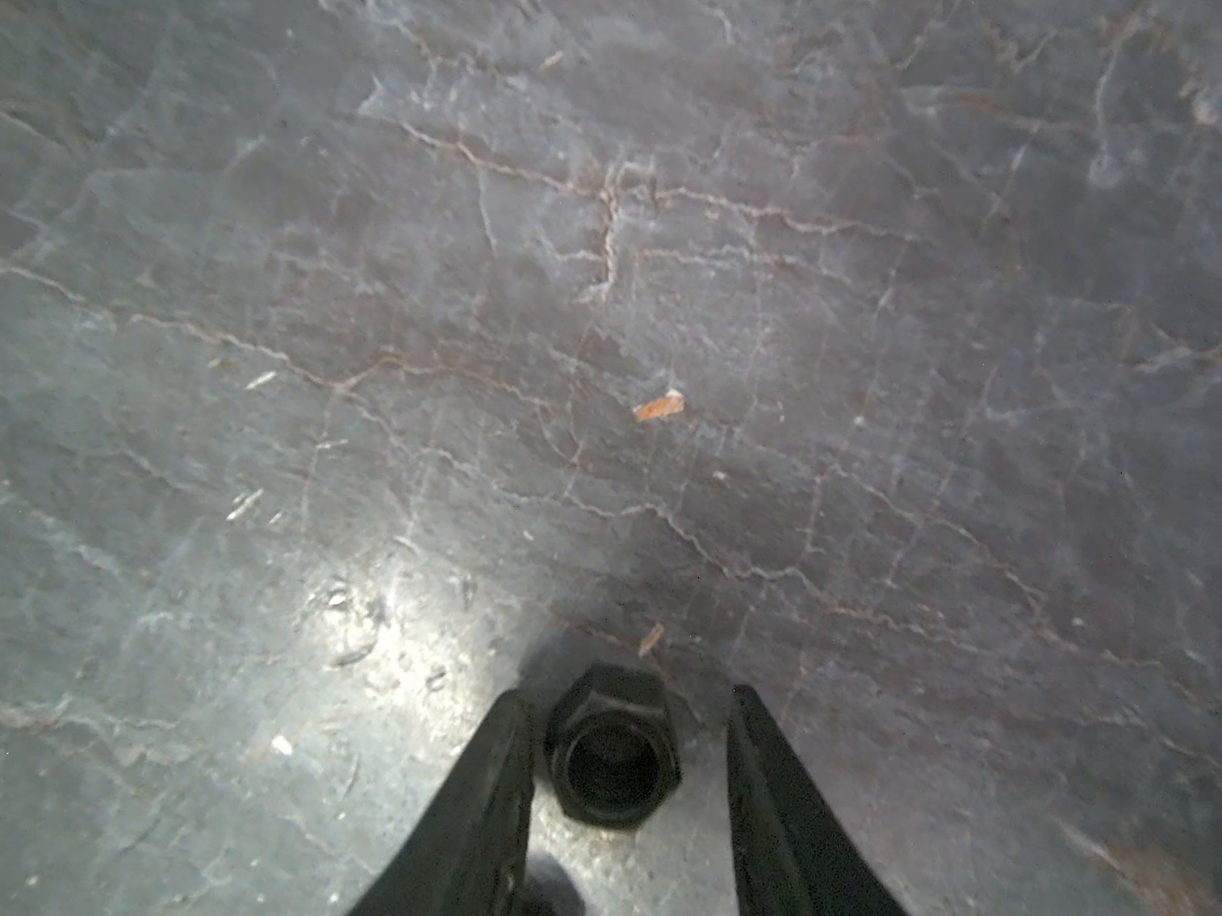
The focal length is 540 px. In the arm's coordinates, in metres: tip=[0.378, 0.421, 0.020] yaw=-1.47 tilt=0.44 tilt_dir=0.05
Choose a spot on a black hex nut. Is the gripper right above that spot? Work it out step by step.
Black hex nut: at (613, 747)
Where the gripper would land: (634, 733)
Gap right in the picture ~ -0.003 m
Gap up in the picture ~ -0.002 m
Picture right, in the arm's axes = (cos(yaw), sin(yaw)) = (cos(-1.47), sin(-1.47)) = (0.101, -0.995)
Picture up, in the arm's axes = (-sin(yaw), cos(yaw)) = (0.995, 0.101)
Move = gap right * picture right + gap up * picture up = -0.003 * (0.101, -0.995) + (-0.002) * (0.995, 0.101) = (-0.002, 0.003) m
Target = tip + move = (0.378, 0.421) + (-0.002, 0.003) = (0.376, 0.424) m
Distance to move = sqrt((-0.002)**2 + 0.003**2) = 0.004 m
Lined up (within 0.02 m)? 0.004 < 0.02, so yes
